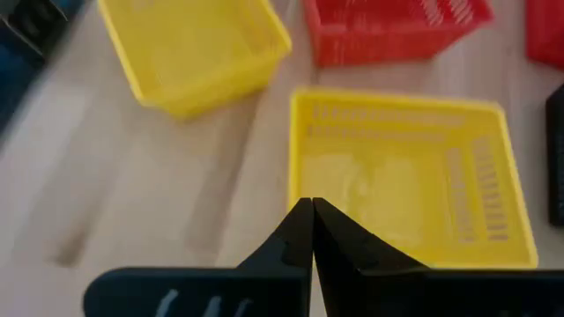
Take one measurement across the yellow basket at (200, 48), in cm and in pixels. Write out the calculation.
Real size ~ 10.7 cm
Edge pixels: (120, 58), (280, 58)
Apparent size = 280 - 120 = 160 px
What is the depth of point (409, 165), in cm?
23.9
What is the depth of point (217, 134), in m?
0.236
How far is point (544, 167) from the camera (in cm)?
24.7
